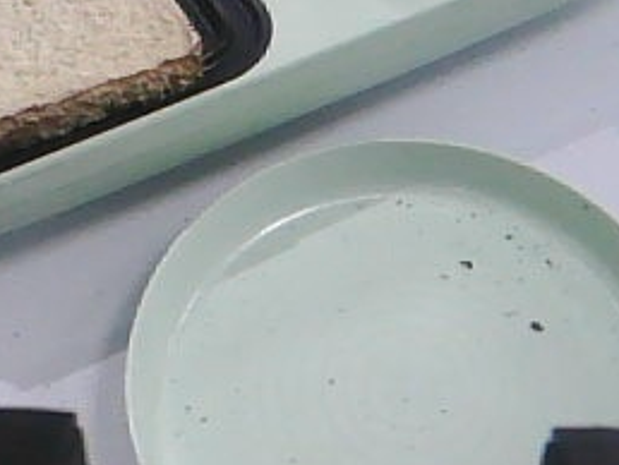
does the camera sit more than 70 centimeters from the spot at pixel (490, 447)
no
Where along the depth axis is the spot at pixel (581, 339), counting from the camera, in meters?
0.401 meters
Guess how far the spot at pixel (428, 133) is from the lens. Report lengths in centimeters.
45.9 centimeters
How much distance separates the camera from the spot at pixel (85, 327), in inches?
16.1 inches
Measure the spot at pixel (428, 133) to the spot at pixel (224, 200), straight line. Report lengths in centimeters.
9.4 centimeters
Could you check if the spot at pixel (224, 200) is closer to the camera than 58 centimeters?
yes
